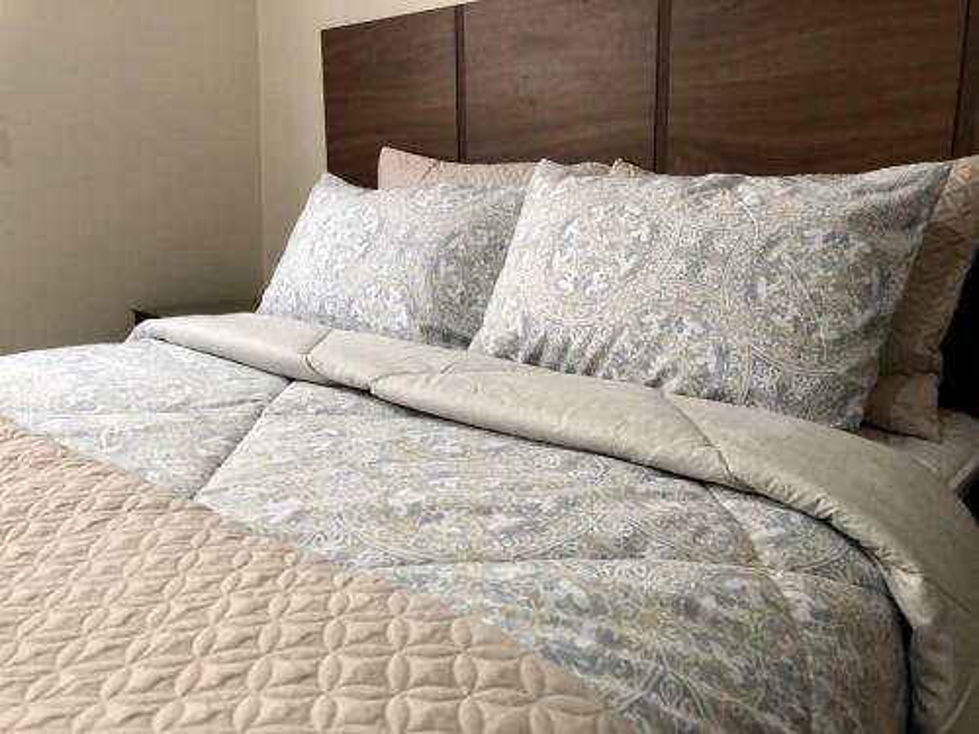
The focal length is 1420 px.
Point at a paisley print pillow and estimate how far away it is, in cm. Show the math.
Position in the image: (715, 284)
Edges: (496, 288), (907, 273)
Size in pixels = sqrt((907 - 496)**2 + (288 - 273)**2) = 411 px
Real size ~ 62.0 cm
Depth = focal length * real size / size in pixels = 1420 * 62.0 / 411 = 214.2 cm
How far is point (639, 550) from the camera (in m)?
1.741
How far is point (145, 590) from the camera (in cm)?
164.3
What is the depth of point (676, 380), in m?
2.138
